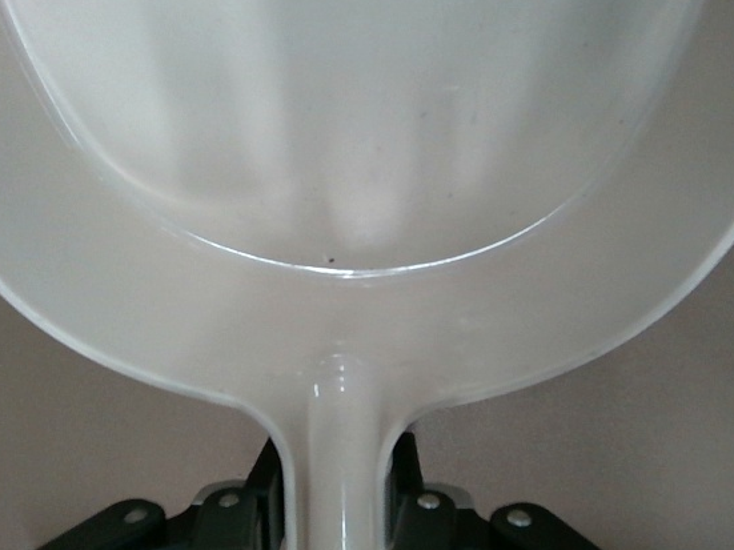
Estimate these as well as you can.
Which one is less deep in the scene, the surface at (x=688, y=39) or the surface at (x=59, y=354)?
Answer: surface at (x=688, y=39)
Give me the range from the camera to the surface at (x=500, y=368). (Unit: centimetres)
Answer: 14.0
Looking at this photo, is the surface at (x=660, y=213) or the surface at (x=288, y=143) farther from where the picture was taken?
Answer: surface at (x=288, y=143)
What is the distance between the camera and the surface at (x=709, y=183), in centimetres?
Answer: 13.1
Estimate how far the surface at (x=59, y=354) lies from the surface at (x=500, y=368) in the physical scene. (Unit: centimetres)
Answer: 17.6
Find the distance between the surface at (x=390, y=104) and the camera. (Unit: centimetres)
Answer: 16.2
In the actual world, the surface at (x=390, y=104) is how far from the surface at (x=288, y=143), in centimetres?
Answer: 3.5
